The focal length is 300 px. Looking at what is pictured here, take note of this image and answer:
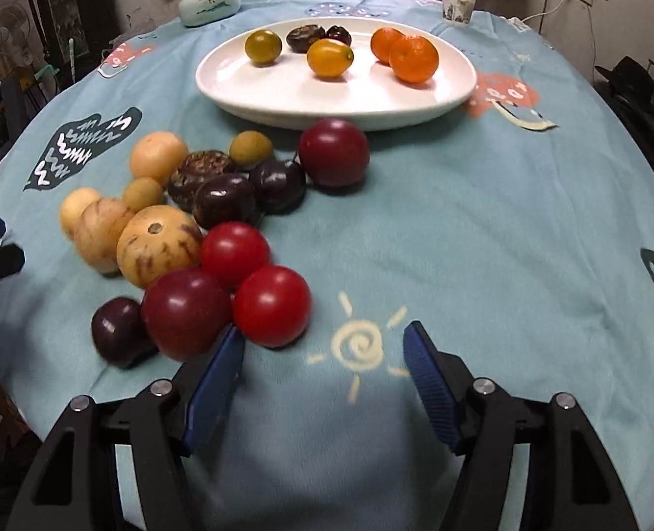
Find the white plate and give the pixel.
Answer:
[277,101]

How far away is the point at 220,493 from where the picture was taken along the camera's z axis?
0.09 meters

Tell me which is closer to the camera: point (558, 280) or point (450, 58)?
point (558, 280)

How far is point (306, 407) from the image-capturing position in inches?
4.34

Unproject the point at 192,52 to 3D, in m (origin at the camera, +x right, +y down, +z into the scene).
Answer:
(-0.196, -0.307, 0.324)

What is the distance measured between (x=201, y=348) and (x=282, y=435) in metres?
0.05

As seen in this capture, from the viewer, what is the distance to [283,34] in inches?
10.94

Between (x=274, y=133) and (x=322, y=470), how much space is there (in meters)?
0.21

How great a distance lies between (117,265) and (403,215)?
0.523ft

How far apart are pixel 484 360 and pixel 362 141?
12.4 centimetres

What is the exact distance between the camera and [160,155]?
0.17 meters

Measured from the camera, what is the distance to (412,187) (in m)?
0.17

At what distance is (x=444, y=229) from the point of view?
0.15 m

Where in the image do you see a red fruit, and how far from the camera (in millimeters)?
(271, 305), 109 millimeters

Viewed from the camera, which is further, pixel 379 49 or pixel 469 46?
pixel 469 46

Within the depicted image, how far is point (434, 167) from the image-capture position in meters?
0.18

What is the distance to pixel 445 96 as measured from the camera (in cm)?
21.2

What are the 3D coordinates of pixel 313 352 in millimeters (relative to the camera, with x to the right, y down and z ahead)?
(-6, 37, 124)
